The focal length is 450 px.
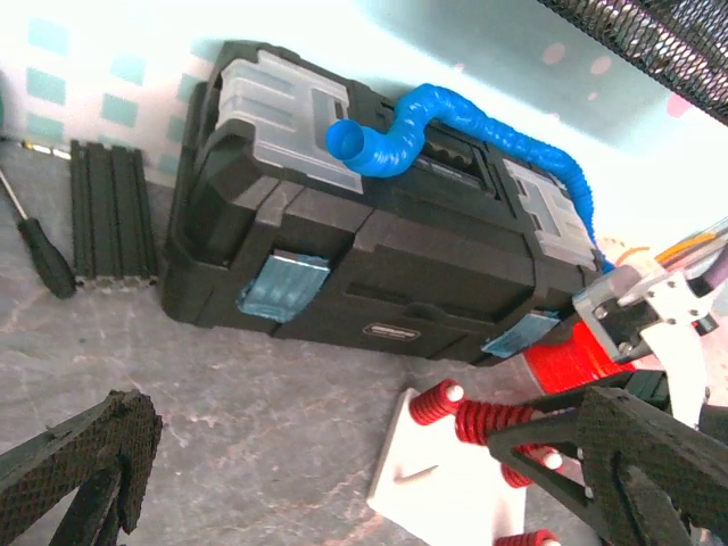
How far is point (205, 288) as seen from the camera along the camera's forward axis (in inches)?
12.97

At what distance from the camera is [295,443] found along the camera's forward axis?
38.0 centimetres

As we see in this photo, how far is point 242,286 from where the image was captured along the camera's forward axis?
0.322 m

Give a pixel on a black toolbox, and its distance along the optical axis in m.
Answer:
[364, 239], 0.310 m

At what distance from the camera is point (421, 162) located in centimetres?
38.7

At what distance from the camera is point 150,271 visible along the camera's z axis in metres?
0.379

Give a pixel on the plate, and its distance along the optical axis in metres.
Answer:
(444, 489), 0.411 metres

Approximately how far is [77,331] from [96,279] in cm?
4.3

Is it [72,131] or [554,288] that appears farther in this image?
[72,131]

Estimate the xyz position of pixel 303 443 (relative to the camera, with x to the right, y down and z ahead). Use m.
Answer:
(-0.059, 0.143, 0.383)

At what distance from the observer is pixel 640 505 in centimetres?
8.1

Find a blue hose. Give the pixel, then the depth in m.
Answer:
(455, 120), 0.432 m

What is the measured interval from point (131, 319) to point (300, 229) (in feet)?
0.600

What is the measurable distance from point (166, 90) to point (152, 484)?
34.9 centimetres

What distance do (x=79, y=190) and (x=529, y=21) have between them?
1.454ft

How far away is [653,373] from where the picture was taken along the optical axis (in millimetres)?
231

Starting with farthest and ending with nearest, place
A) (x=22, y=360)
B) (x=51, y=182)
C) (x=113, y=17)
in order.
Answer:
(x=51, y=182) → (x=113, y=17) → (x=22, y=360)

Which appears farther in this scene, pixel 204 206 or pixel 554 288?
pixel 554 288

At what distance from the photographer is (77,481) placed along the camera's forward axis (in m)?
0.072

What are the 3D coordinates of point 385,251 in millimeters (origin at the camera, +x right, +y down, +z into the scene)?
(10, -19, 322)
